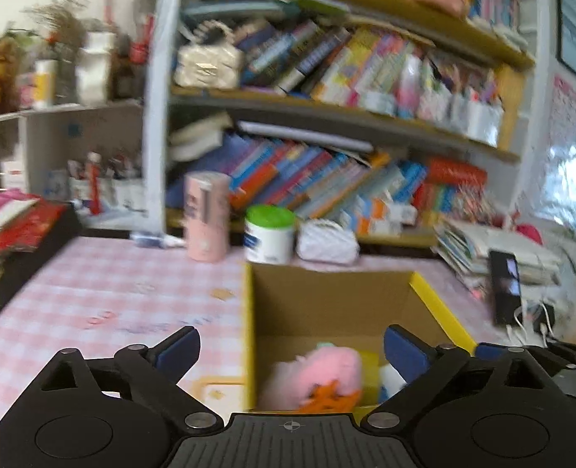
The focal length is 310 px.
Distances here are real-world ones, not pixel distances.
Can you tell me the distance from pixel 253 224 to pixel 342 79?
39.4cm

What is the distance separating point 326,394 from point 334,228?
0.551 meters

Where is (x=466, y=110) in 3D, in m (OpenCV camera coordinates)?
(0.427, -0.306, 0.625)

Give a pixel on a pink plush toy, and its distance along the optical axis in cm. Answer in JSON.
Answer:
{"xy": [326, 373], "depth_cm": 20.0}

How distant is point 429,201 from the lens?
2.772ft

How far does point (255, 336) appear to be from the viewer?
42.3 centimetres

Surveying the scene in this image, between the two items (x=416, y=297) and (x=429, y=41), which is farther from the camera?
(x=429, y=41)

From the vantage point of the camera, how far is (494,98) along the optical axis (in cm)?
61.9

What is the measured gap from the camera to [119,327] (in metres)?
0.392

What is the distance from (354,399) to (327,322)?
0.789 ft

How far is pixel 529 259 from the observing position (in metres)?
0.550

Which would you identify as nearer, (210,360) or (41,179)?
(210,360)

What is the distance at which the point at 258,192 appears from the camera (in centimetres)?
73.2

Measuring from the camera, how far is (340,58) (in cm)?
63.5

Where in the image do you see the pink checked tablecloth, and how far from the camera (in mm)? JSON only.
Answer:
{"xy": [96, 282], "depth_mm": 478}

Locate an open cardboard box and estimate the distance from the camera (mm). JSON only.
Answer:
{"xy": [439, 307], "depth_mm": 345}

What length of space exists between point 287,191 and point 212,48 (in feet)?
1.235

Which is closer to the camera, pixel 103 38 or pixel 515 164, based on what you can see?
pixel 103 38

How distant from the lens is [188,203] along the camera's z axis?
1.878ft

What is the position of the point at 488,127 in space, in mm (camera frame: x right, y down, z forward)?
(504, -280, 639)
